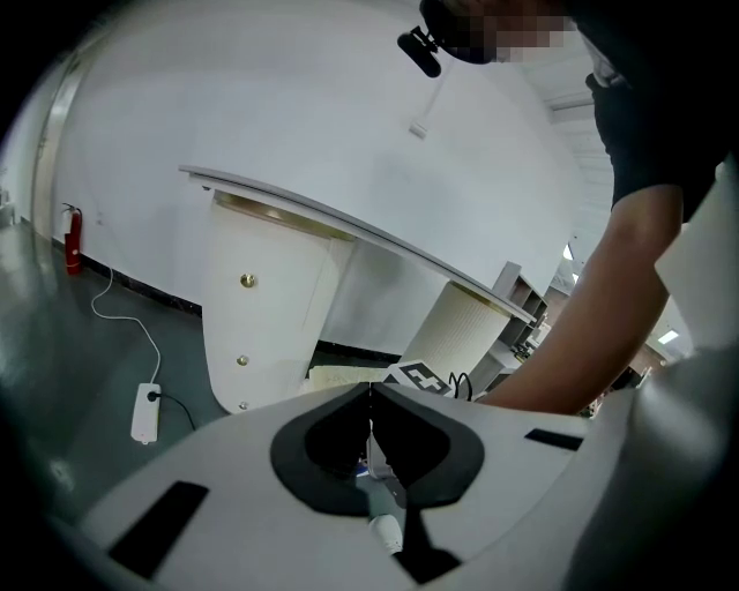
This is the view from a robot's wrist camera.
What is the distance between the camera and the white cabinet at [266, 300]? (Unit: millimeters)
Roughly 333 millimeters.
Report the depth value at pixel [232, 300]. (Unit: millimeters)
Somewhere near 307 millimeters.
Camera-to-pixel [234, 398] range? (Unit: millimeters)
Roughly 431 millimeters from the viewpoint.
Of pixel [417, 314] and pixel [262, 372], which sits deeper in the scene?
Pixel [417, 314] is the more distant one.
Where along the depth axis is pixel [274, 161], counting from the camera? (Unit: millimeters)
That's 553 millimeters.
